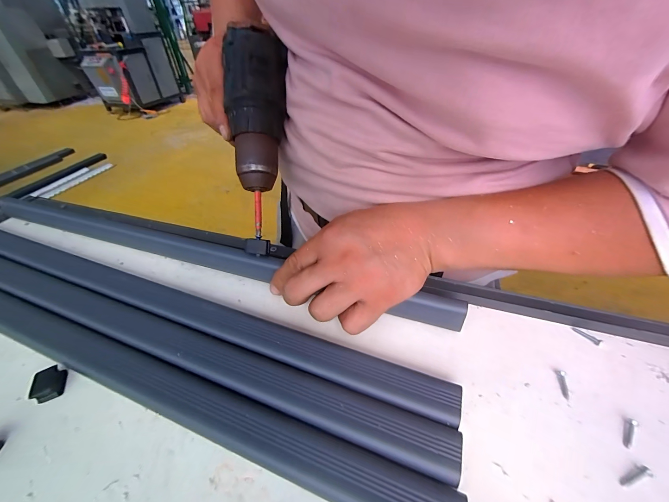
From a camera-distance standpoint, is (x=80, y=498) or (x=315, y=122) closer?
(x=80, y=498)

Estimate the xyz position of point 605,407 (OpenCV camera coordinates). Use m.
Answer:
(0.184, 0.107, 0.192)

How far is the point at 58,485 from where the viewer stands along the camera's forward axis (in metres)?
0.166

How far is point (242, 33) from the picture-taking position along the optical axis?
0.788ft

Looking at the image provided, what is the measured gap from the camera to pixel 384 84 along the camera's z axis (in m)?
0.199

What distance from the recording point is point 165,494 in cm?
16.1

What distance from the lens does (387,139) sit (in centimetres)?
22.3

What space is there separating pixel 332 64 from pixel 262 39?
8.1 cm

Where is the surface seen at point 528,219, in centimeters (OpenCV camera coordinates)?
(14.4, -2.4, 21.0)

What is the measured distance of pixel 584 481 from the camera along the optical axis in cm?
16.3

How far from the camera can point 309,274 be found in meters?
0.214

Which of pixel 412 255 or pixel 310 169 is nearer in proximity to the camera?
pixel 412 255

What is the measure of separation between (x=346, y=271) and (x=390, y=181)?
0.295 feet

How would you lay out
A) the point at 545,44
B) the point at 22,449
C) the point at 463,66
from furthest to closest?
the point at 22,449 → the point at 463,66 → the point at 545,44

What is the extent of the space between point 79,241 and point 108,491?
0.295 m

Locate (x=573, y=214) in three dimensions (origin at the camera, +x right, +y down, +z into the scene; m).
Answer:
(0.170, -0.026, 0.201)

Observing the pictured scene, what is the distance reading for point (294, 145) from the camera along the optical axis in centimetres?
27.9

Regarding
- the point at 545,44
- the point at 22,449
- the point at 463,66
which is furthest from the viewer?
the point at 22,449

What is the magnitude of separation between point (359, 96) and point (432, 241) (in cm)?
12.5

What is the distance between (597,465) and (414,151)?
9.12 inches

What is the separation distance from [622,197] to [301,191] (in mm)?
266

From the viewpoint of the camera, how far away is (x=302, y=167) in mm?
287
